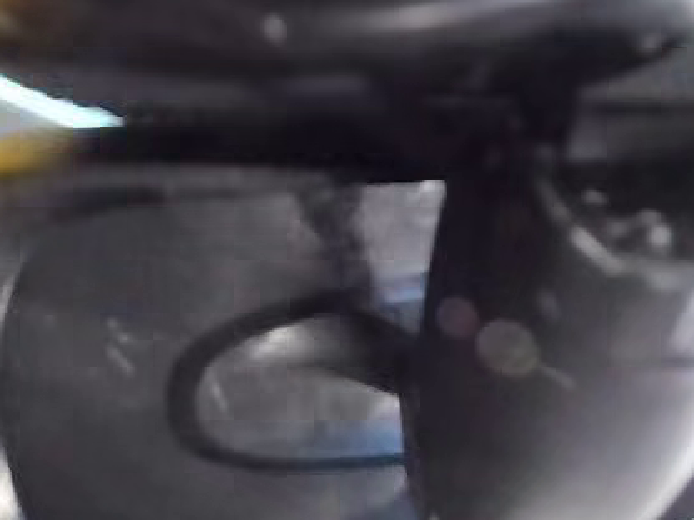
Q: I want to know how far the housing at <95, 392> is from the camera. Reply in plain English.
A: From the look of it, the housing at <95, 392> is 7.0 cm from the camera.
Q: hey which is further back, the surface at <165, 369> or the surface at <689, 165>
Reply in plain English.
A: Measured from the camera, the farther of the surface at <165, 369> and the surface at <689, 165> is the surface at <165, 369>.
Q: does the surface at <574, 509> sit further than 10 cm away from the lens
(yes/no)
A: No
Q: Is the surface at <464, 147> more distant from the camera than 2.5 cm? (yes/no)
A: Yes
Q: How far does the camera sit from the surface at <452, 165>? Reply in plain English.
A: The surface at <452, 165> lies at roughly 5.2 cm from the camera.
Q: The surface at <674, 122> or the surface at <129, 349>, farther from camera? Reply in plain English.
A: Looking at the surface at <674, 122> and the surface at <129, 349>, the one further back is the surface at <129, 349>.
